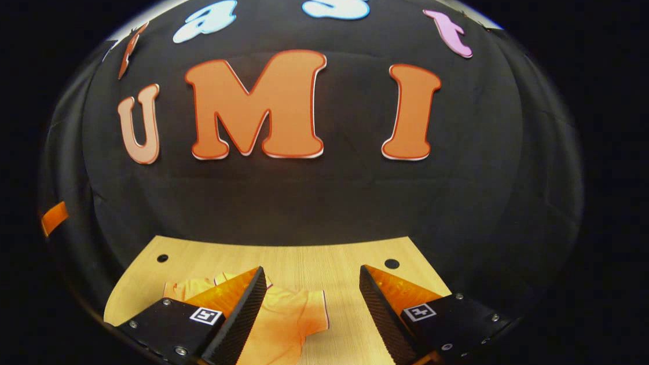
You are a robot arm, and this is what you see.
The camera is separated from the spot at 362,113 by 40.8 cm.
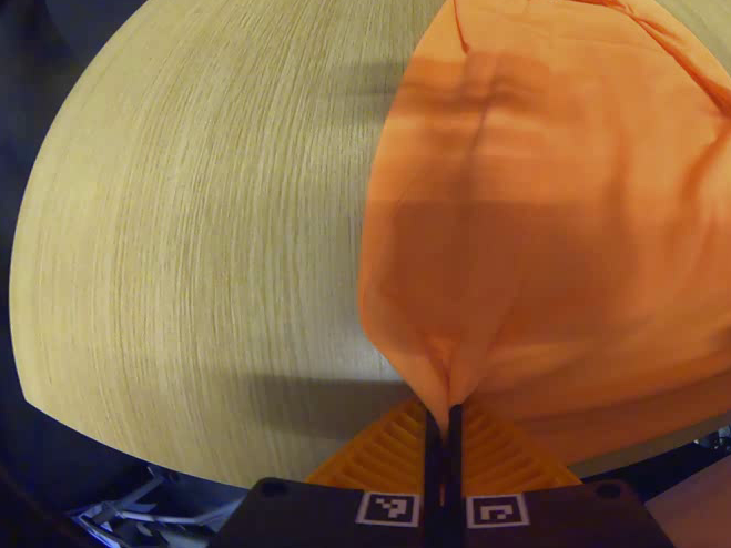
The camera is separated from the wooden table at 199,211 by 17.5 cm.
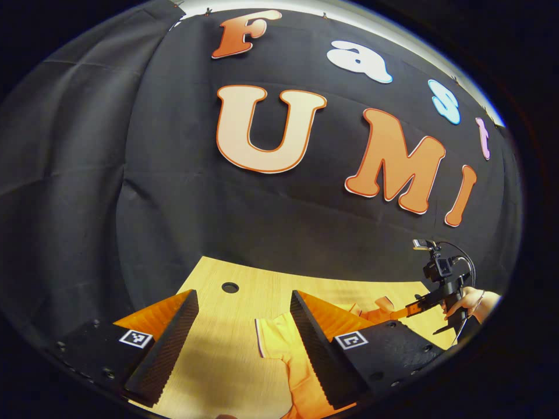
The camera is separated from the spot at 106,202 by 37.2 cm.
